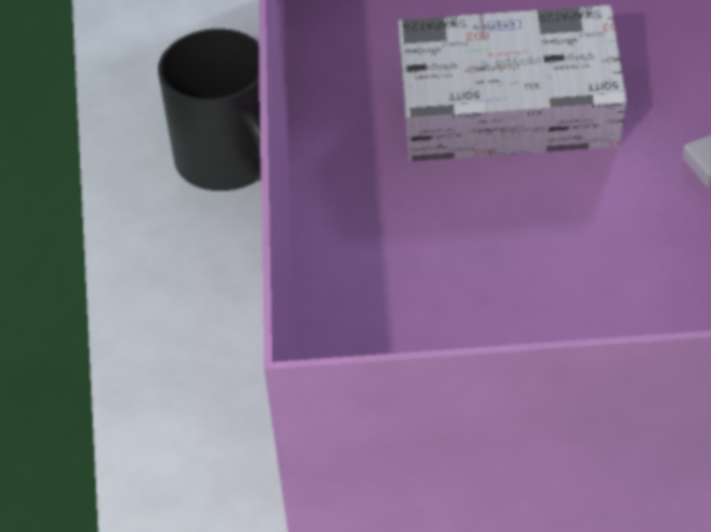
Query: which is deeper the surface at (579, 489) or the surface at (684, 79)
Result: The surface at (684, 79)
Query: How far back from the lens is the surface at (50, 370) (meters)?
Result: About 2.3 m
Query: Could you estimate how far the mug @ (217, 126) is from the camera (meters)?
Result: About 1.4 m
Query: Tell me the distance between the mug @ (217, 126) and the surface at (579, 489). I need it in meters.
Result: About 0.4 m
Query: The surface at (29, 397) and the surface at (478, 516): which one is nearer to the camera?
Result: The surface at (478, 516)
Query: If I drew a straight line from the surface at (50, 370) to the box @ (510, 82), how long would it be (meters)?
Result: About 1.1 m
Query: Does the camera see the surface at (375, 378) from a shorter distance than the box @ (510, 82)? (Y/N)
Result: Y
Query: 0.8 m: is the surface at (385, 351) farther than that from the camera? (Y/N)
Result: Y
